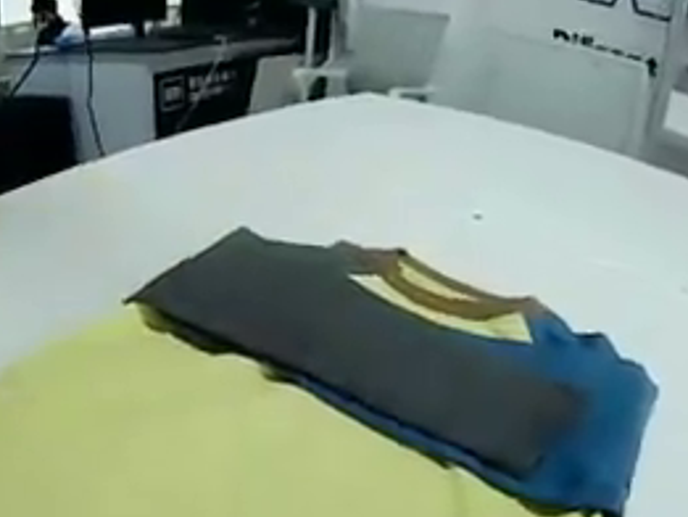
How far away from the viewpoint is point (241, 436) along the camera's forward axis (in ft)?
0.897

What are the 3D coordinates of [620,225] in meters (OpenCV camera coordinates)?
(0.337, -0.049, 0.624)

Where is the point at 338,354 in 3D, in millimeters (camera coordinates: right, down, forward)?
(-3, 58, 331)

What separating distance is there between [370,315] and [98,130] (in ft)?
7.516

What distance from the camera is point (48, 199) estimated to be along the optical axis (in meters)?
0.566

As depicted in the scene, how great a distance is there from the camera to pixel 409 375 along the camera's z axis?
31.9cm

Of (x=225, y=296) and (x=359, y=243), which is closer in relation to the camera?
(x=225, y=296)

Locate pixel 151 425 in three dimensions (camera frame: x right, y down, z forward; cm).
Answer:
(-10.2, 8.7, 27.2)

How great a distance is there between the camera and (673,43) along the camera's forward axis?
1.674 meters

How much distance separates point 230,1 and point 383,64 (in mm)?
1555

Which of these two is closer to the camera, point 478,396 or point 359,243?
point 478,396

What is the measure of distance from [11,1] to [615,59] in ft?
19.267

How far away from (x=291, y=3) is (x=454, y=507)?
281.7 centimetres

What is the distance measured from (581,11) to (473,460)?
262.2cm

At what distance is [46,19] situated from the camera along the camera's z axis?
375.7cm

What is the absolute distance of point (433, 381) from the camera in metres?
0.316

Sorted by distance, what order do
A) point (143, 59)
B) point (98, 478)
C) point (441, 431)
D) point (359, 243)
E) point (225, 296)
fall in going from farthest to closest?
1. point (143, 59)
2. point (359, 243)
3. point (225, 296)
4. point (441, 431)
5. point (98, 478)

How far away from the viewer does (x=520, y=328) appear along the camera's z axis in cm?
37.3

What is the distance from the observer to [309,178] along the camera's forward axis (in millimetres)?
653

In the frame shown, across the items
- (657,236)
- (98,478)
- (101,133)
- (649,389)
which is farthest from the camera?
(101,133)

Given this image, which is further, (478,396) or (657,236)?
(657,236)

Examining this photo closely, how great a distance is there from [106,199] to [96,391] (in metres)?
0.332

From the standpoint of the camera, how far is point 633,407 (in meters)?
0.293
